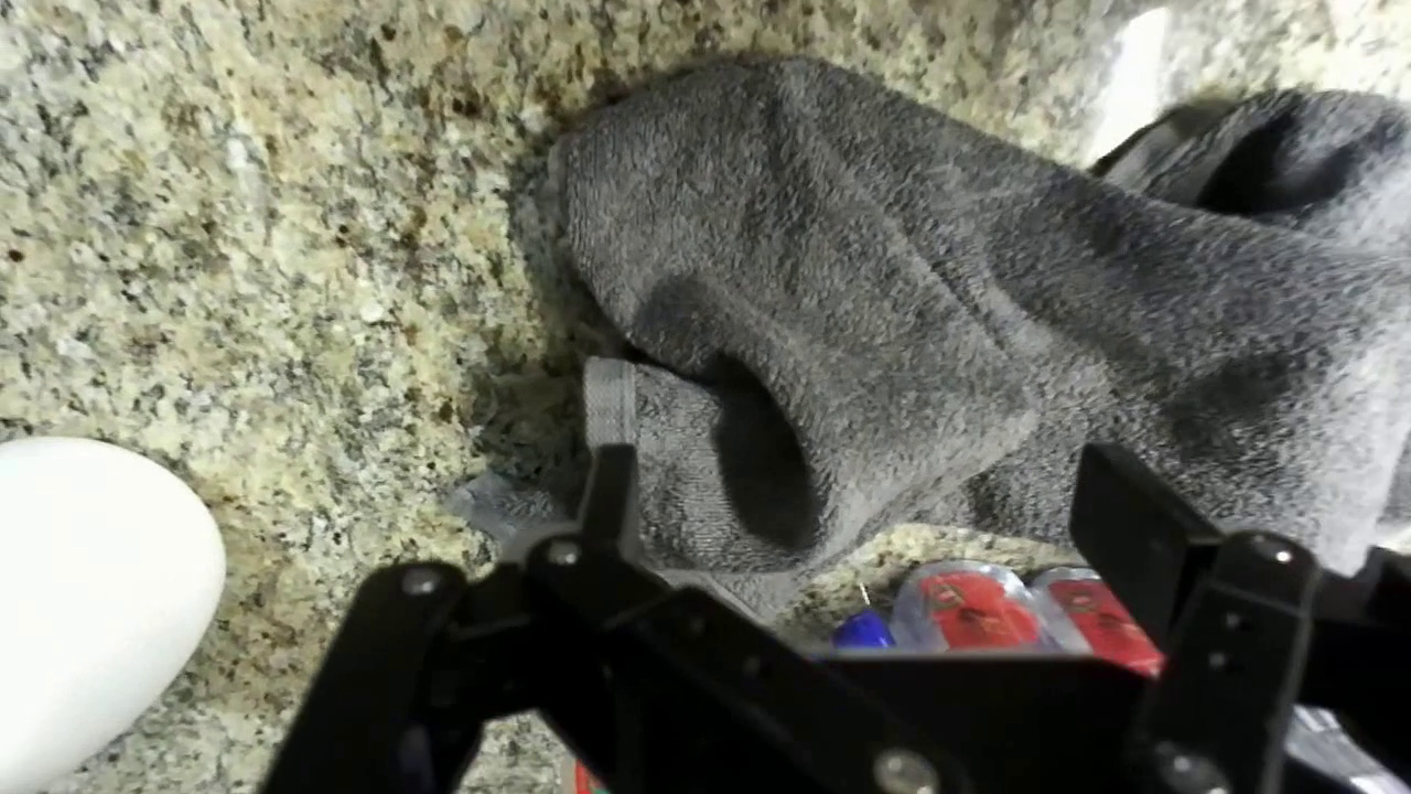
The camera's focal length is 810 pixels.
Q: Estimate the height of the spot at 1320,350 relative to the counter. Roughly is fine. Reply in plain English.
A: Measured up from the counter, the spot at 1320,350 is at 8 centimeters.
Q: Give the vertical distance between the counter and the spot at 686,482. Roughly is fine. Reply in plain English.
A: Relative to the counter, the height of the spot at 686,482 is 7 centimeters.
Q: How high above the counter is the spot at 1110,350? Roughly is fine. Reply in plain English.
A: The spot at 1110,350 is 4 centimeters above the counter.
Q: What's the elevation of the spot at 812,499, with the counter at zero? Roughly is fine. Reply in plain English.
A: The spot at 812,499 is 10 centimeters above the counter.
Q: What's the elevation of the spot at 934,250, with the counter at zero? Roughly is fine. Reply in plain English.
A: Measured up from the counter, the spot at 934,250 is at 3 centimeters.
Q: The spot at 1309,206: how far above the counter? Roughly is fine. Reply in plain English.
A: The spot at 1309,206 is 6 centimeters above the counter.
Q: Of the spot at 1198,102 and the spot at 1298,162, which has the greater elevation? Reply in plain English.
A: Of the spot at 1198,102 and the spot at 1298,162, the spot at 1298,162 is higher.
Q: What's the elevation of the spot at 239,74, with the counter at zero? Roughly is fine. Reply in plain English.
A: The spot at 239,74 is 0 centimeters above the counter.
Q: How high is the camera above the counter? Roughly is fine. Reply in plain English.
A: The lens's height over the counter is 33 centimeters.
